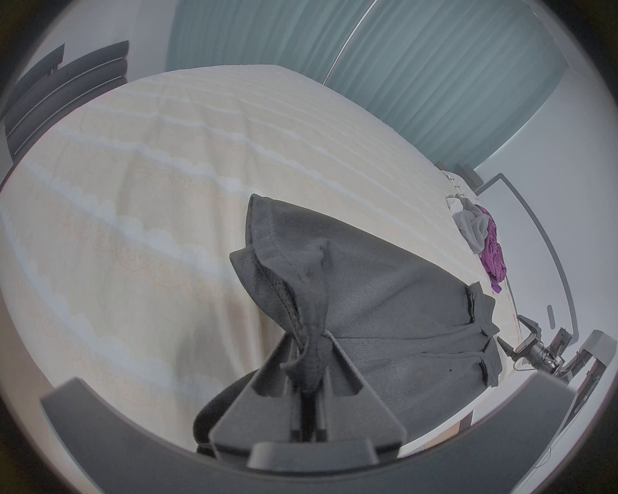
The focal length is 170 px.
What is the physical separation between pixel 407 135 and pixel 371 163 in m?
1.47

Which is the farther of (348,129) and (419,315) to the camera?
(348,129)

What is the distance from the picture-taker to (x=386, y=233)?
0.696ft

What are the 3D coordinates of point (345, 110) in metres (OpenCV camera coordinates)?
(0.145, -0.538, 0.534)

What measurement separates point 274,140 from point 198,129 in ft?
0.33

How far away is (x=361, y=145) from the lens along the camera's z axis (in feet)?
1.16

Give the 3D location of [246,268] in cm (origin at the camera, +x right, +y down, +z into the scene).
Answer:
(-4.2, 1.5, 10.7)

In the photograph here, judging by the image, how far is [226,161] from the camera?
15.0 centimetres

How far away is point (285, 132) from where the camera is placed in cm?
23.0

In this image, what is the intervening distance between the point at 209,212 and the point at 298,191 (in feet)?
0.31

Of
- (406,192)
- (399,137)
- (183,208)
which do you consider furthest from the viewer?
(399,137)

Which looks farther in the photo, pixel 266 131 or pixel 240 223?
pixel 266 131

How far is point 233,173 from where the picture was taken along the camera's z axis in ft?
0.48

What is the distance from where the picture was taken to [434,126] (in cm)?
108.3

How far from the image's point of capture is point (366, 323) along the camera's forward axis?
13.1 centimetres

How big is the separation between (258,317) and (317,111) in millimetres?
479

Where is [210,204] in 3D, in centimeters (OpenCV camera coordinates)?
(-8.0, -3.5, 12.2)

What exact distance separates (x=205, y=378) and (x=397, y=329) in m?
0.17

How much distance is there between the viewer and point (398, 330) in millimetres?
145

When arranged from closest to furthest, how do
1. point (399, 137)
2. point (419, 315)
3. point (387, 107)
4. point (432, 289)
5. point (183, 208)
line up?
1. point (183, 208)
2. point (419, 315)
3. point (432, 289)
4. point (399, 137)
5. point (387, 107)

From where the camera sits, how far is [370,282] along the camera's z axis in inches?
5.91

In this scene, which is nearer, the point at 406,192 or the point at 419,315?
the point at 419,315

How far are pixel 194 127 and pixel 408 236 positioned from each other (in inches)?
13.36
